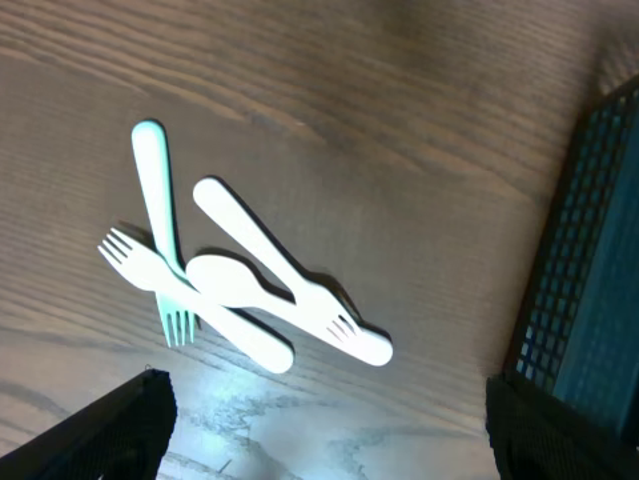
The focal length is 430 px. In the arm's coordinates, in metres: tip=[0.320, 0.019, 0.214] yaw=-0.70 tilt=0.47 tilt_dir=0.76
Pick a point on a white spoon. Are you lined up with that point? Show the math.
White spoon: at (220, 275)
Going straight down, the gripper lands at: (306, 291)
Offset right in the image ≈ -0.061 m
Offset up in the image ≈ 0.010 m
Image right, in the arm's axes = (cos(yaw), sin(yaw)) = (cos(-0.70), sin(-0.70)) = (0.765, -0.644)
Image up, in the arm's axes = (-sin(yaw), cos(yaw)) = (0.644, 0.765)
Move = offset right * image right + offset up * image up = -0.061 * (0.765, -0.644) + 0.010 * (0.644, 0.765) = (-0.040, 0.047) m
Target = tip + move = (0.320, 0.019) + (-0.040, 0.047) = (0.280, 0.066) m
Distance to move = sqrt((-0.040)^2 + 0.047^2) = 0.062 m
Lined up (within 0.02 m)? 0.062 >= 0.02, so no
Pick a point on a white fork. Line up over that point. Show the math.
White fork: at (137, 262)
Going straight down, the gripper lands at: (306, 291)
Offset right in the image ≈ -0.117 m
Offset up in the image ≈ 0.019 m
Image right, in the arm's axes = (cos(yaw), sin(yaw)) = (cos(-0.70), sin(-0.70)) = (0.765, -0.644)
Image up, in the arm's axes = (-sin(yaw), cos(yaw)) = (0.644, 0.765)
Move = offset right * image right + offset up * image up = -0.117 * (0.765, -0.644) + 0.019 * (0.644, 0.765) = (-0.077, 0.090) m
Target = tip + move = (0.320, 0.019) + (-0.077, 0.090) = (0.243, 0.109) m
Distance to move = sqrt((-0.077)^2 + 0.090^2) = 0.118 m
Already lined up (within 0.02 m)? 0.118 >= 0.02, so no
